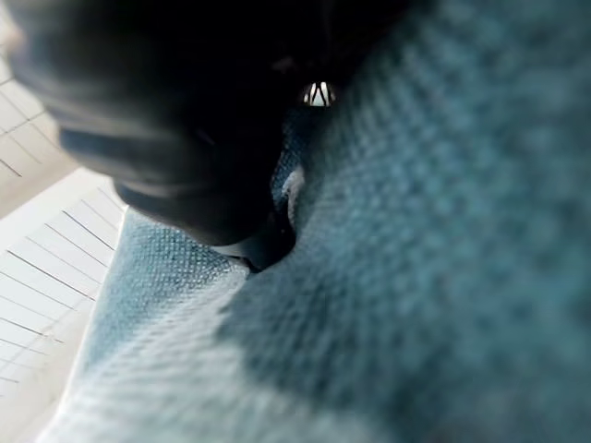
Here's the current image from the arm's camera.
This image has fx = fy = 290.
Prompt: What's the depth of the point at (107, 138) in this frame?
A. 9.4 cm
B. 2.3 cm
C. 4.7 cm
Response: C.

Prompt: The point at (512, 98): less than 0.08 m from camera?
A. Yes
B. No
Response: A.

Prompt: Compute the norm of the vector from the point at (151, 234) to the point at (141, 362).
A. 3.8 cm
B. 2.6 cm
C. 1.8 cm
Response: A.

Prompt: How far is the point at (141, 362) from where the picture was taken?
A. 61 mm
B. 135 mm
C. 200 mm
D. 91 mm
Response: A.

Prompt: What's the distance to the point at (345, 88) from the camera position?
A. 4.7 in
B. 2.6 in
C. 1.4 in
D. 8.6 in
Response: B.

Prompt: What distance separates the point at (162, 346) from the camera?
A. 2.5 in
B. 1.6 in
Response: A.

